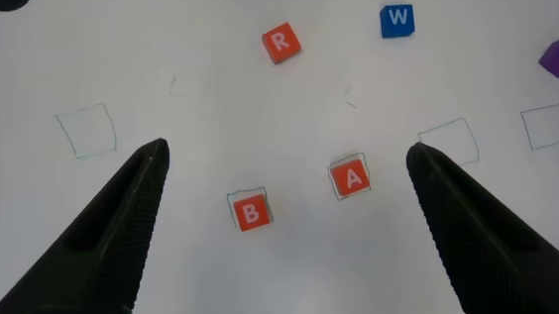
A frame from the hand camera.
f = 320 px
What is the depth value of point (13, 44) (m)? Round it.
0.31 meters
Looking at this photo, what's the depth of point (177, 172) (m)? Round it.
0.32 meters
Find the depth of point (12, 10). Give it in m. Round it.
0.31 meters
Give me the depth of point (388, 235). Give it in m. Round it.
0.35 meters
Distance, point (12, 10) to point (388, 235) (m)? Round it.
0.45 meters
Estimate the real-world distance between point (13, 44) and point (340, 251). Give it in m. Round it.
0.40 meters
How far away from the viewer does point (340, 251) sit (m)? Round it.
0.34 meters
